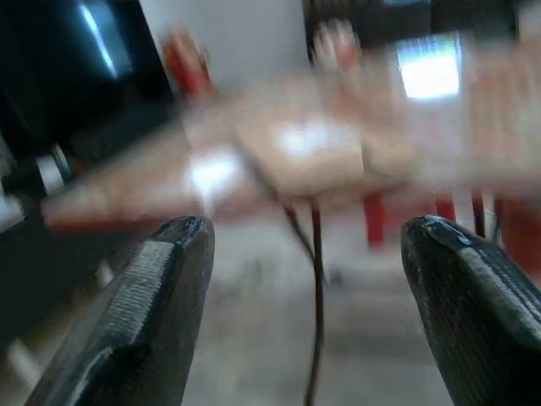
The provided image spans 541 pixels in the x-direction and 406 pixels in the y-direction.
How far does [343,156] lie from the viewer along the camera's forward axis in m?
0.405

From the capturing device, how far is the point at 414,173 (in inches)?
13.99

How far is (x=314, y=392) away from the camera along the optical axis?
3.161 feet

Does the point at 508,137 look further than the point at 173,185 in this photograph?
No

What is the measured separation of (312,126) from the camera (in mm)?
527

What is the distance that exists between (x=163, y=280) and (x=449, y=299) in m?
0.055

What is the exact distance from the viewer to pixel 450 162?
35.5 cm

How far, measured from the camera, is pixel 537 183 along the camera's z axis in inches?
11.38

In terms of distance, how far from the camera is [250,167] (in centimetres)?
45.8

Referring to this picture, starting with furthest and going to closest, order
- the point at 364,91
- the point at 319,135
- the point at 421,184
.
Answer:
the point at 364,91
the point at 319,135
the point at 421,184

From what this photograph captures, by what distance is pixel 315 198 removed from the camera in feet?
1.158

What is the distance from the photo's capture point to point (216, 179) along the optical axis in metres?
0.484

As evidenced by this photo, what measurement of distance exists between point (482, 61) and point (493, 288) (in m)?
0.769

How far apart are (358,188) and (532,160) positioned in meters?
0.151

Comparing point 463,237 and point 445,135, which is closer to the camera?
point 463,237

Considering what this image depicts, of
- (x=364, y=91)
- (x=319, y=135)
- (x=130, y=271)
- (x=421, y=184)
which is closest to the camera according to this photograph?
(x=130, y=271)

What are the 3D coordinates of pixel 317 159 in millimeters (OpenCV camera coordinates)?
(51, -47, 412)

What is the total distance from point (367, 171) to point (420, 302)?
11.29 inches

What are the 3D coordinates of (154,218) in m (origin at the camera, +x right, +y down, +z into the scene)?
(-0.133, 0.017, 0.436)

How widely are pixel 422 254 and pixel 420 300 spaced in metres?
0.013

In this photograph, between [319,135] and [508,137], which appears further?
[319,135]

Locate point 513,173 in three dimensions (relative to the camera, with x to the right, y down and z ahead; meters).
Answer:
(0.205, -0.025, 0.311)

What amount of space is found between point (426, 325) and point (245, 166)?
0.403m
